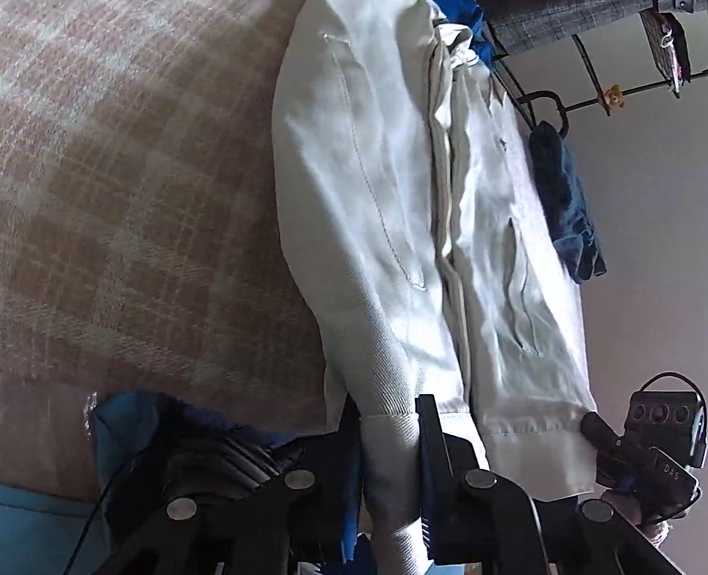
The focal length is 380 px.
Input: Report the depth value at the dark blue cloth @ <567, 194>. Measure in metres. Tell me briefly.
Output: Its depth is about 0.594 m.
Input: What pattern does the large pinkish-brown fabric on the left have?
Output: A plaid pattern
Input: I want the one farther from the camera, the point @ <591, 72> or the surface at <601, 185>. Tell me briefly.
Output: the surface at <601, 185>
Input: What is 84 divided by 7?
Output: It is 12
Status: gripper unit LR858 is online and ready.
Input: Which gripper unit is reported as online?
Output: LR858
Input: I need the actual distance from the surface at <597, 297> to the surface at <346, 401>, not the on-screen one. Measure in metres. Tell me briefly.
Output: Best guess: 1.464 m.
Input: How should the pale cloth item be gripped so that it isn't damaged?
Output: Gently, without tugging the seams
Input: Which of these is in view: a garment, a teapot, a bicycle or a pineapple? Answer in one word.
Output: Garment
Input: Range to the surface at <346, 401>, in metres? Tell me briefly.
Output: 0.114 m or so.
